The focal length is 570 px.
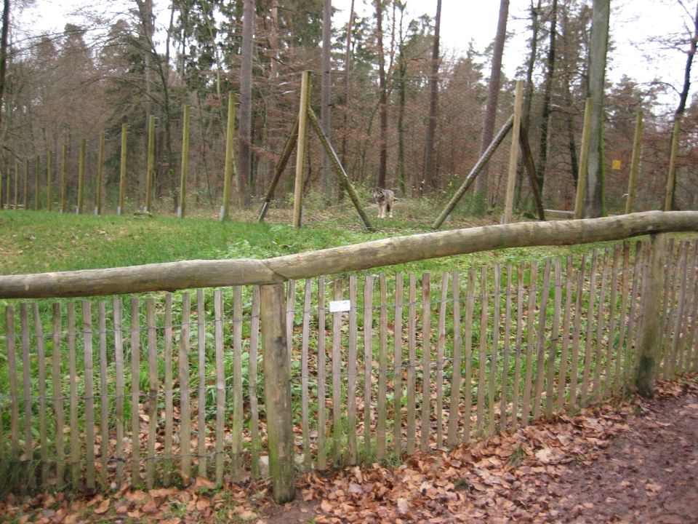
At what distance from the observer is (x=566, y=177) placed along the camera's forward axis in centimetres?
2358

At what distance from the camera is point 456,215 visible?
12.1 m

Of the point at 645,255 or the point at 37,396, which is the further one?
the point at 645,255

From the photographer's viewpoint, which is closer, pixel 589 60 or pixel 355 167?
pixel 589 60

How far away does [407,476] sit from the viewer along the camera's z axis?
3.48m

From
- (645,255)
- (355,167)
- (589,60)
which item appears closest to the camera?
(645,255)

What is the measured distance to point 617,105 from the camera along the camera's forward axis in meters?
20.8

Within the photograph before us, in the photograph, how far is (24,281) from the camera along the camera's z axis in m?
2.98

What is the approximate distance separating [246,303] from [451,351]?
6.99 feet

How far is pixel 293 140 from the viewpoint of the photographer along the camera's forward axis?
31.8ft

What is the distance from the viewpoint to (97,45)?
2170 centimetres

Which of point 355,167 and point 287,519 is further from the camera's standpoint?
point 355,167

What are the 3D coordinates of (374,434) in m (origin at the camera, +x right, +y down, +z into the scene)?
(0.18, 1.20, 3.97)

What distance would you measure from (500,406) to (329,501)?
1.36 metres

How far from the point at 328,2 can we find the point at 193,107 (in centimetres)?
983

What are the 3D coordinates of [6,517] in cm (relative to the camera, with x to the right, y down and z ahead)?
(-189, 141, 316)

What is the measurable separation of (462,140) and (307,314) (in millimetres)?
26665

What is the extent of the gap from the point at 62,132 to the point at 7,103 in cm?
340

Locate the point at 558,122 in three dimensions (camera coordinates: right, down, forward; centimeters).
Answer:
(814, -542, 2233)

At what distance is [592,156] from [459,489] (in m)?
10.2

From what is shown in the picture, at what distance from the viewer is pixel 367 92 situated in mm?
27625

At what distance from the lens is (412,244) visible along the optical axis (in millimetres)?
3377

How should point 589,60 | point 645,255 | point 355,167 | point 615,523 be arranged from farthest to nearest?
point 355,167 > point 589,60 > point 645,255 > point 615,523
